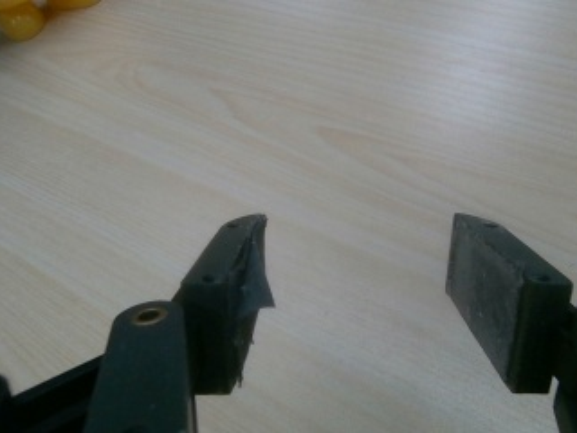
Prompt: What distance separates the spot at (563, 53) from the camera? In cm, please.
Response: 23.9cm

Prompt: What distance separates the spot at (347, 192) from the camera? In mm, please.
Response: 209mm

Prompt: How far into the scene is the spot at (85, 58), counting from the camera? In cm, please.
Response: 31.8cm

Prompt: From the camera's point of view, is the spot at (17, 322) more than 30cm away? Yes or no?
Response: no

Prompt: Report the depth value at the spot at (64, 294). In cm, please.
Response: 20.4cm

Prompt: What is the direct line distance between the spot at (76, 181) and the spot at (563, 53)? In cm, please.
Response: 31.8cm

